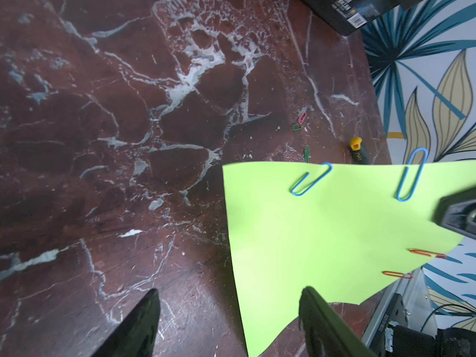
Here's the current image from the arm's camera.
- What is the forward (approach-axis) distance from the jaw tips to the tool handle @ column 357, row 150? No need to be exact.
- 32 centimetres
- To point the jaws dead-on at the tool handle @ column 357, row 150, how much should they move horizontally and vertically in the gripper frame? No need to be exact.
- 24 centimetres to the right, 5 centimetres down
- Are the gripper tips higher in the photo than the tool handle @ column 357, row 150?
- no
